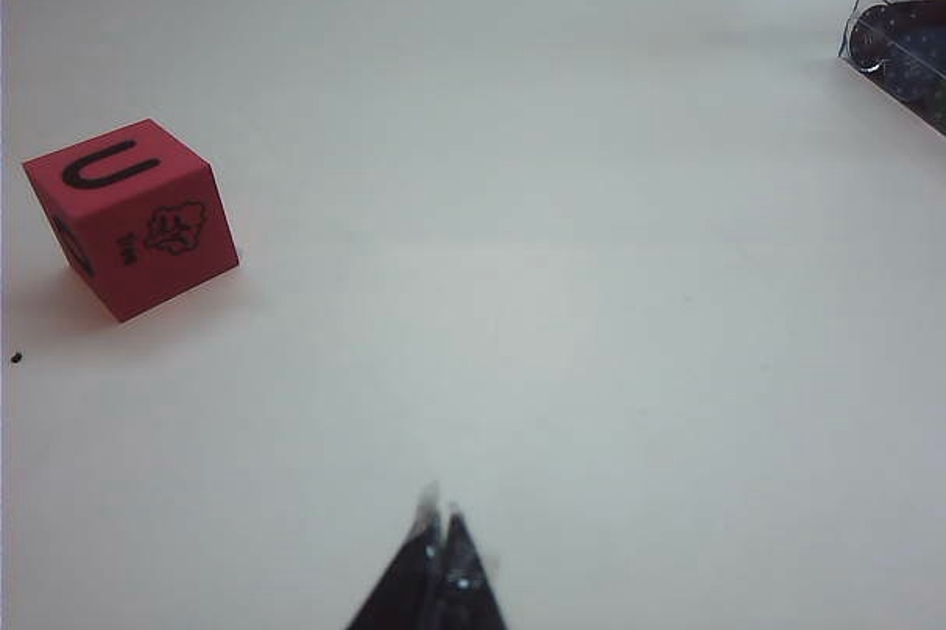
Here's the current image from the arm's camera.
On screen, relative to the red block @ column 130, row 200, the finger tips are lower.
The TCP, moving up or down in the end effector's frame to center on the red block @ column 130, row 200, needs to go 1.3 inches down.
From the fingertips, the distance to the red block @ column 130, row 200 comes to 8.2 inches.
